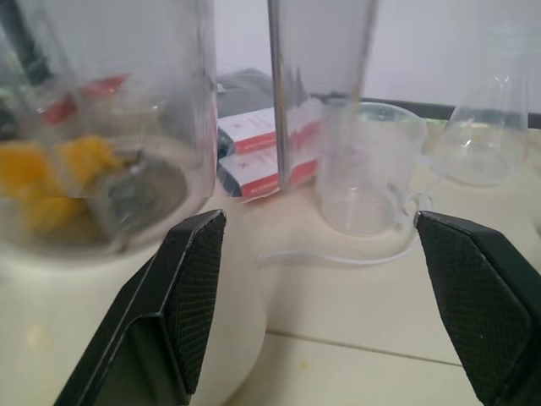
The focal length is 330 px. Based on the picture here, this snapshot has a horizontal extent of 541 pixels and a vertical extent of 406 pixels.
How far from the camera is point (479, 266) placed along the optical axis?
0.225 feet

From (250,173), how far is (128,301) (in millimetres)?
321

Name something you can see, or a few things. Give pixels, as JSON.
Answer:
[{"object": "clear measuring cup", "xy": [363, 169]}]

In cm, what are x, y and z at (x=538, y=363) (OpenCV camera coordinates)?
(4.6, 2.7, 5.6)

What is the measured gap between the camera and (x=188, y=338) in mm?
67

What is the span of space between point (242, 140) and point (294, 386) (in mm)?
261

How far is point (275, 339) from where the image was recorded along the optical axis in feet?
0.82

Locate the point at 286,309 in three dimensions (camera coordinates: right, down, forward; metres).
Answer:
(0.017, 0.087, 0.268)

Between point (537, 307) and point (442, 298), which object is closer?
point (537, 307)

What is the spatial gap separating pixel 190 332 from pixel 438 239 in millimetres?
66

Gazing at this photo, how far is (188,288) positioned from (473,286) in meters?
0.06

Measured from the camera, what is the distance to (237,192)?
14.37 inches

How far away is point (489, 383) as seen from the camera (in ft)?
0.22

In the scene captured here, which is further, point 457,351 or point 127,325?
point 457,351

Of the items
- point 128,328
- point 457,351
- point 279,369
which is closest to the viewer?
point 128,328

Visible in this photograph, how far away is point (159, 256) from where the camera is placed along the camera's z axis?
0.07m

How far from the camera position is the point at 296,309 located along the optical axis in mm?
269

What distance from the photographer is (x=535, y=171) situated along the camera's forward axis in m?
0.40
